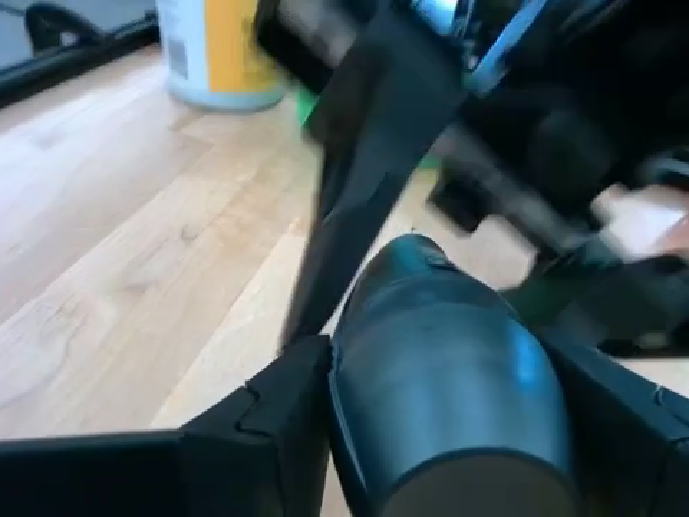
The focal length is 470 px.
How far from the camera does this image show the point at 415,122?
0.111 m

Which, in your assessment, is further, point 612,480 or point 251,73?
point 251,73

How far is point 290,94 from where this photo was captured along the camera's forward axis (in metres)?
0.481

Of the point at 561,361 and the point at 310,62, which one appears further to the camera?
the point at 310,62

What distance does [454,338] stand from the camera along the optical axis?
0.078 metres

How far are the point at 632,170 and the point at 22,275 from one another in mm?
298

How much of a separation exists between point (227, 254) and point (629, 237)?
0.314 metres

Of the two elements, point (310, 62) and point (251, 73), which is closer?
point (310, 62)

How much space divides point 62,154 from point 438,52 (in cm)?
33.9

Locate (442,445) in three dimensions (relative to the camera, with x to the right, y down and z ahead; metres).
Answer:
(0.014, 0.027, 0.064)

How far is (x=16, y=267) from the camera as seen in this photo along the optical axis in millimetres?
275

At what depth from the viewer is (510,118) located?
12.6 cm

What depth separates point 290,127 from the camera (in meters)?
0.433

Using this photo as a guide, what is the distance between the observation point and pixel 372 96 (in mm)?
108

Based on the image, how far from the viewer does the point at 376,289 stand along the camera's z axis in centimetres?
10.2

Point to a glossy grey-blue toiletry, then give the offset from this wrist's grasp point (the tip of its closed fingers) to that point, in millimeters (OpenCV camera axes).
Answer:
(434,381), offset (-8, -1, -35)

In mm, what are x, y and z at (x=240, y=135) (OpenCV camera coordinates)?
(-88, -105, 412)

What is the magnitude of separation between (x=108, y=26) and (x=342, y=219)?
0.500 meters
